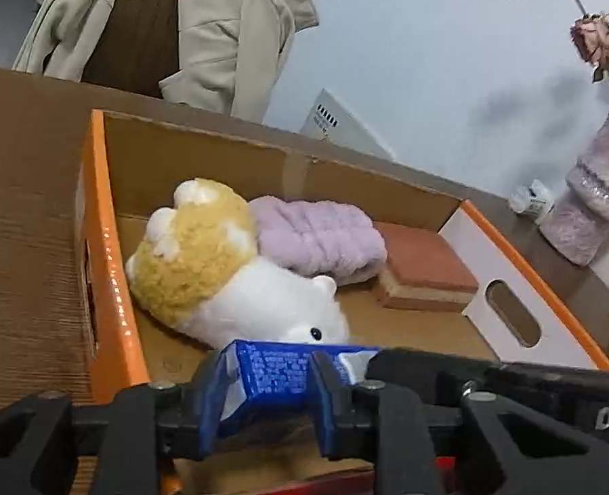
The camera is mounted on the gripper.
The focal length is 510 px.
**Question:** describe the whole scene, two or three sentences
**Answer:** A black gripper is at a blue packet over an open cardboard box with orange edges. Inside the box are a white and yellow plush toy, a fluffy lilac item and a reddish-brown block. Behind it are a beige garment, a pale wall and a pinkish vase-like object.

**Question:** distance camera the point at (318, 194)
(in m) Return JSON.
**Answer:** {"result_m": 0.374}

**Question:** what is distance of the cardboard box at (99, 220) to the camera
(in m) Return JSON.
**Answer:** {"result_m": 0.190}

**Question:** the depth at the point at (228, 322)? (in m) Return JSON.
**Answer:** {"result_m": 0.232}

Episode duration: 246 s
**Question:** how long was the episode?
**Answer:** The episode lasted 246 s.

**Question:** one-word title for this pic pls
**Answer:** Gripping

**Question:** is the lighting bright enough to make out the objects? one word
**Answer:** Yes

